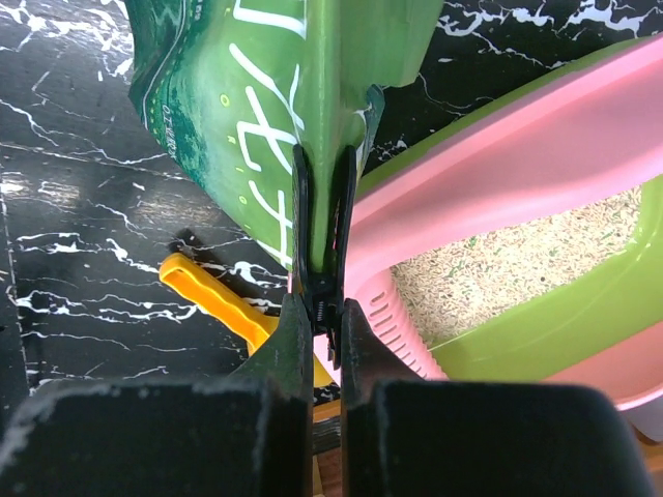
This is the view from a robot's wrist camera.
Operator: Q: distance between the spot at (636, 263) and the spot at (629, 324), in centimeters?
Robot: 6.9 centimeters
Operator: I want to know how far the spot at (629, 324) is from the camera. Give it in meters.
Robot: 0.382 meters
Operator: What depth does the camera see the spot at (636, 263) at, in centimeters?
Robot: 40.9 centimeters
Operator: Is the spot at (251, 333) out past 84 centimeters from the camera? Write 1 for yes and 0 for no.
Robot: 0
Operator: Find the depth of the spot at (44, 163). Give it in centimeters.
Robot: 28.2 centimeters
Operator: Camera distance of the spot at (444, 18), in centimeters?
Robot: 27.9 centimeters
